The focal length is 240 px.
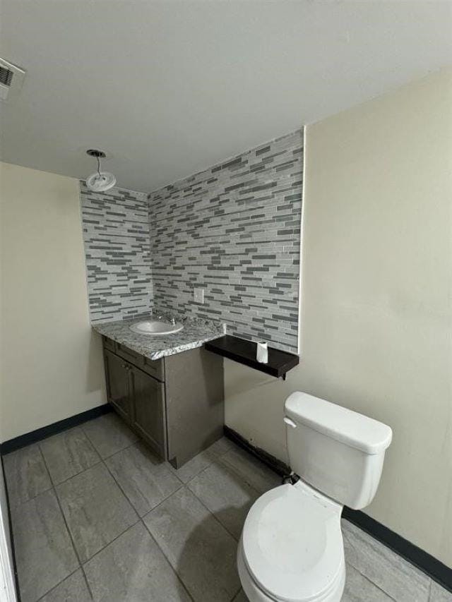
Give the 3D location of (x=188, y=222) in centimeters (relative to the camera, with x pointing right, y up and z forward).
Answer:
(-29, 62, 189)

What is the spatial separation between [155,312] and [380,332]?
190cm

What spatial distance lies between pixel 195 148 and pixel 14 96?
0.83 metres

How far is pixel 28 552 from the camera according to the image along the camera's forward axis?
1.15 metres

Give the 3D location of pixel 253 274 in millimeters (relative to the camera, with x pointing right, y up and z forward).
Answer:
(171, 165, 1513)

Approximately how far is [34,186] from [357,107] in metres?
2.03

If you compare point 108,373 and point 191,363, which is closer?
point 191,363

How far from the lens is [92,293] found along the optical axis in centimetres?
202

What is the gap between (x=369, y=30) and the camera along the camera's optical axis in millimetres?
732

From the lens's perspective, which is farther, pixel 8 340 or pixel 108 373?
pixel 108 373

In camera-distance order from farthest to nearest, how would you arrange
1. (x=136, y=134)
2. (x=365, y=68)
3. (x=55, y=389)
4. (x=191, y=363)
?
1. (x=55, y=389)
2. (x=191, y=363)
3. (x=136, y=134)
4. (x=365, y=68)

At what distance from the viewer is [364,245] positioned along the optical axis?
43.1 inches

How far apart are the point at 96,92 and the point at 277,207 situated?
3.15ft

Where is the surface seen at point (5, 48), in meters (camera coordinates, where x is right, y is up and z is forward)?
(-0.71, 0.81, 0.77)

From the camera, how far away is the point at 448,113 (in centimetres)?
87

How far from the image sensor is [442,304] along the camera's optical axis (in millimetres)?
931

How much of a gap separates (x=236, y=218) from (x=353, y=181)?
0.69 metres

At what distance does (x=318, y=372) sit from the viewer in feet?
4.26

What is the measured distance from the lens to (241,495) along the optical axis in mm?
1426

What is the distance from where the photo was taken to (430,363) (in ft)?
3.22

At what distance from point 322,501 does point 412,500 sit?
408 mm

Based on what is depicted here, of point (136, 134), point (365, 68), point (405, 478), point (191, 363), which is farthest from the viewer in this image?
point (191, 363)

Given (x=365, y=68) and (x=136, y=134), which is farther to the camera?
(x=136, y=134)
